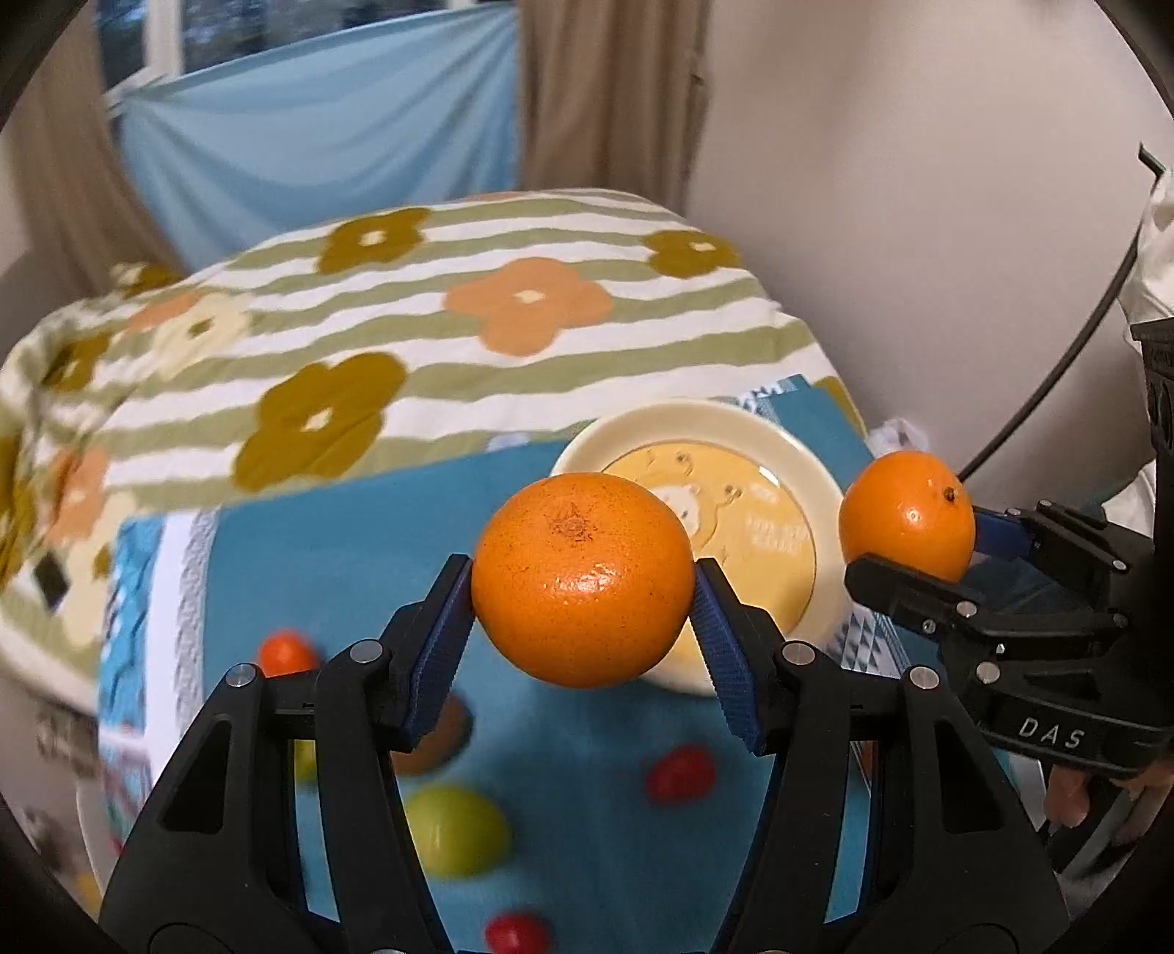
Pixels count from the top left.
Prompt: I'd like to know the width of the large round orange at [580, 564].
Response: 0.054 meters

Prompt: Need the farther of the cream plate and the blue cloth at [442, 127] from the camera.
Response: The blue cloth

